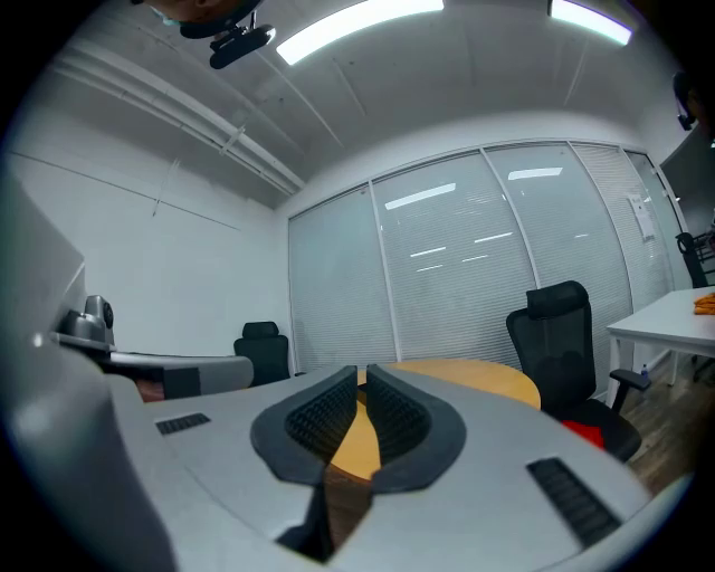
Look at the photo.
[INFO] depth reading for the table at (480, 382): 22 in
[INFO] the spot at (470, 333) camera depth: 40 in
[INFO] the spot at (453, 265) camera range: 44 in
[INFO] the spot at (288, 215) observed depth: 74 in
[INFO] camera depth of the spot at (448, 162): 47 in
